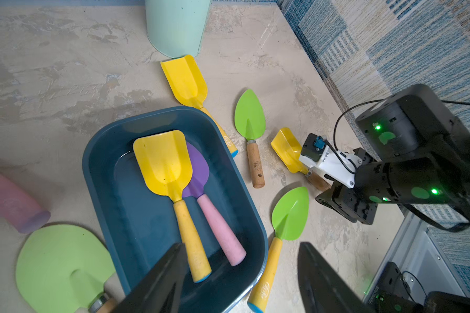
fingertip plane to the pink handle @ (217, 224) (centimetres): 12.0
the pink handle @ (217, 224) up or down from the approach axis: down
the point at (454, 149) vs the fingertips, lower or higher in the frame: higher
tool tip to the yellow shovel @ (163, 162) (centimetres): 20.7
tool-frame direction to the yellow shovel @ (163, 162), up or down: down
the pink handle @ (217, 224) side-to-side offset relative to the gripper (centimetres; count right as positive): -3.6
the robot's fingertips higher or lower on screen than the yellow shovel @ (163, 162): lower
